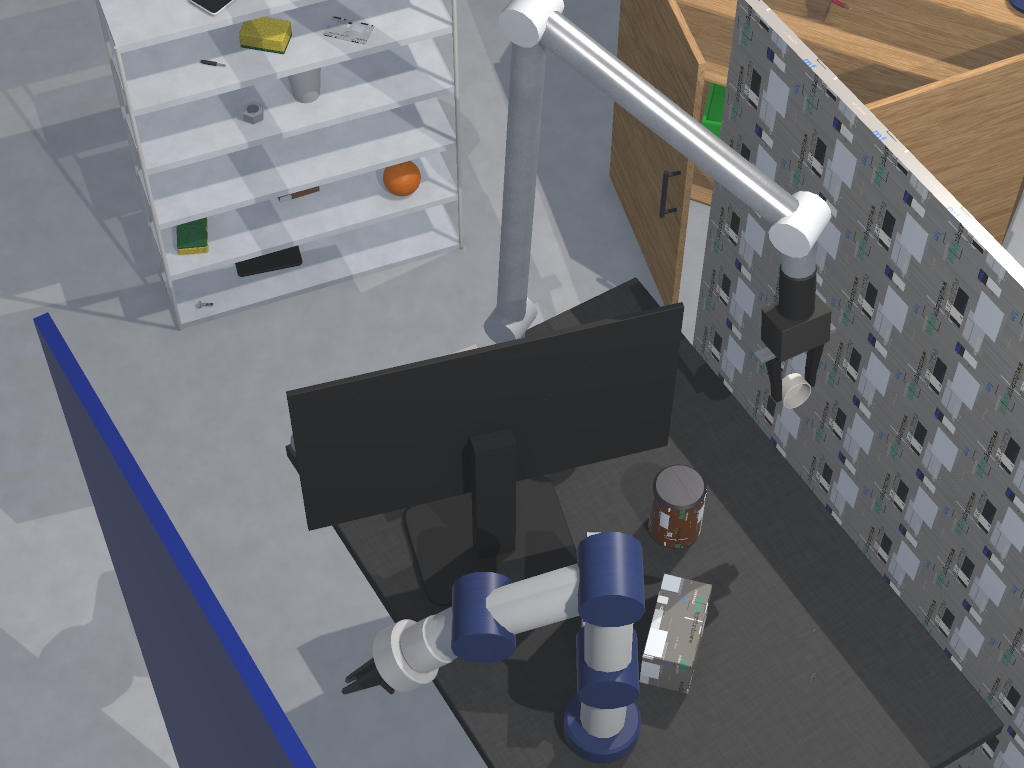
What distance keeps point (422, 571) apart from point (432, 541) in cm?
5.0

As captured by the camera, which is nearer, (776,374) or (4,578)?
(776,374)

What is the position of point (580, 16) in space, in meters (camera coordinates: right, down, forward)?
(0.164, -0.882, 4.654)

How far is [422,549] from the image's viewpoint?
8.903ft

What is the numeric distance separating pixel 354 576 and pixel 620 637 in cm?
151.7

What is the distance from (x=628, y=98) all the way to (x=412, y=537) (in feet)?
2.469

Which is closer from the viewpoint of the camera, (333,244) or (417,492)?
(417,492)

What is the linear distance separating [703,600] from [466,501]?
0.383m

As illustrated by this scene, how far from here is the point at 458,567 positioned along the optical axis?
106.17 inches

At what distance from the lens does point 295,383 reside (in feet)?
13.193

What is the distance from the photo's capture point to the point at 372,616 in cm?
370.3

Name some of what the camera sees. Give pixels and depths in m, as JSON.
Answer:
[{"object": "can", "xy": [677, 506], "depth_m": 2.639}, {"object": "monitor", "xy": [486, 441], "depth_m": 2.495}]

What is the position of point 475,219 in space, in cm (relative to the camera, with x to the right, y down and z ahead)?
(-8.1, -36.3, 428.2)

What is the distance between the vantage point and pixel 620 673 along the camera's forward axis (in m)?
2.370

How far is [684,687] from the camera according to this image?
8.473ft

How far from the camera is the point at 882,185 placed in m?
2.529

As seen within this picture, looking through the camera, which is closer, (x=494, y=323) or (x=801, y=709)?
(x=801, y=709)

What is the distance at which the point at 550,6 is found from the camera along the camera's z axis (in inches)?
89.69
